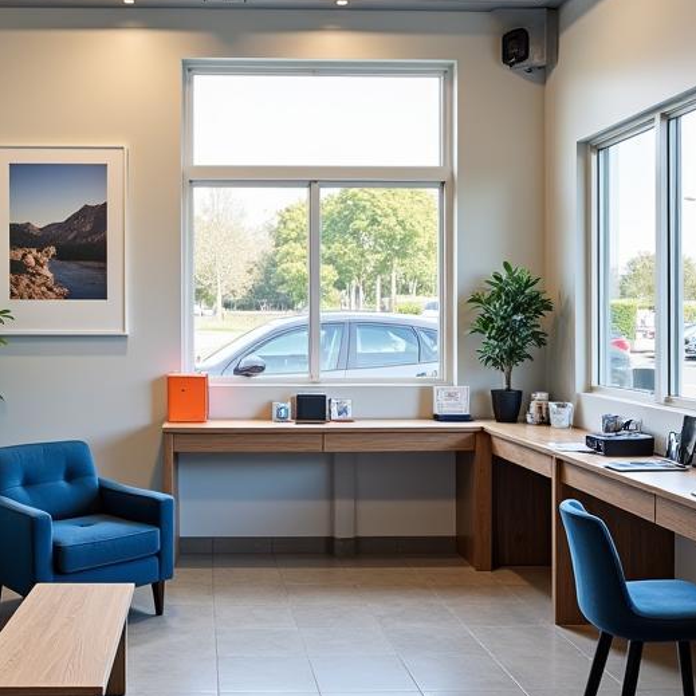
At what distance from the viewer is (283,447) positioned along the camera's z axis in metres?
6.50

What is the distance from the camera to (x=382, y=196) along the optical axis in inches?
283

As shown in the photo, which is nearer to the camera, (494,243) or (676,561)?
(676,561)

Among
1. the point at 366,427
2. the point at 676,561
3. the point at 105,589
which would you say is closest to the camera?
the point at 105,589

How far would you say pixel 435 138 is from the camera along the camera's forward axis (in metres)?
7.26

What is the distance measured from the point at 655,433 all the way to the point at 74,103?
4.00 metres

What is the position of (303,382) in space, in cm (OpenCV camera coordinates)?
(-30, 23, 707)

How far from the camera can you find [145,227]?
6.75 metres

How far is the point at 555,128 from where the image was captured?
23.0 ft

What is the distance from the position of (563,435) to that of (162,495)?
7.57 ft

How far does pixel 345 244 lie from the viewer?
7.16m

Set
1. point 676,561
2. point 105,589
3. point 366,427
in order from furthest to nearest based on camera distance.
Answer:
point 366,427 > point 676,561 > point 105,589

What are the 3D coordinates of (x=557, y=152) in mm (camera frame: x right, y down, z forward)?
(1318, -1249, 6994)

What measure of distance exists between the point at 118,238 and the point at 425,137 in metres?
2.17

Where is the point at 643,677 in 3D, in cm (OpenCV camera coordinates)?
(123, 139, 464)

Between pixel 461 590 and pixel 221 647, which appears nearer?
pixel 221 647

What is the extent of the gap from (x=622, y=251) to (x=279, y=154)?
2267 mm

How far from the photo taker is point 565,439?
601cm

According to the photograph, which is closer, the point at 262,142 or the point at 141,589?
the point at 141,589

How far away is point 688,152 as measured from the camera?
555 centimetres

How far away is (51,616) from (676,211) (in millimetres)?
3765

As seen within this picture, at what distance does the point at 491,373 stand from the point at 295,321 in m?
1.33

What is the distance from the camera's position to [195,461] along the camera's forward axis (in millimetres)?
6916
